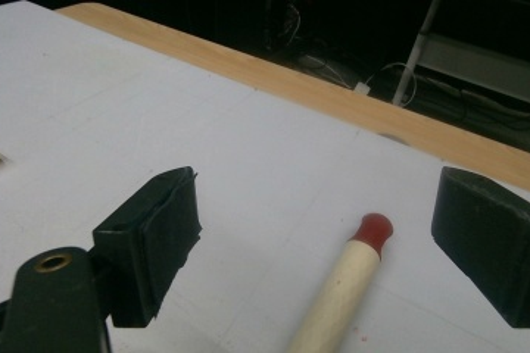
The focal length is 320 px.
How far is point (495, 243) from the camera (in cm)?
7.6
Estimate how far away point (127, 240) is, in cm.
6.4
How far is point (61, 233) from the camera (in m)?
0.20
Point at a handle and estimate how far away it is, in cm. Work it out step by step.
Position in the image: (342, 287)
Edge pixels: (327, 279), (363, 299)
Size in the image = sqrt((363 - 327)^2 + (299 - 279)^2) = 41 px
Actual size: about 2.4 cm
Depth = focal length * actual size / size in the image = 320 * 2.4 / 41 = 18.7 cm
